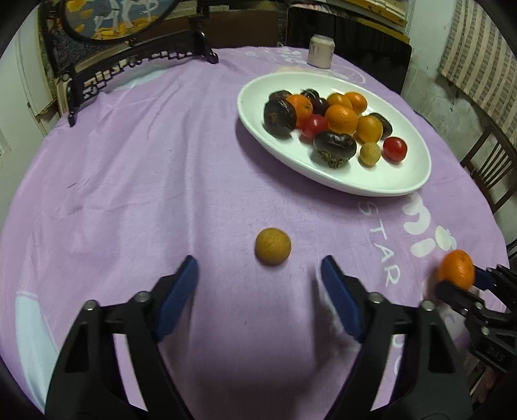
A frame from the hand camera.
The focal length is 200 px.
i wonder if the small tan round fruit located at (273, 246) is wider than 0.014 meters Yes.
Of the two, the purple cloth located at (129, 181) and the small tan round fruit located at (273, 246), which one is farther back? The purple cloth.
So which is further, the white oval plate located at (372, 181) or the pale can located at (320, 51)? The pale can.
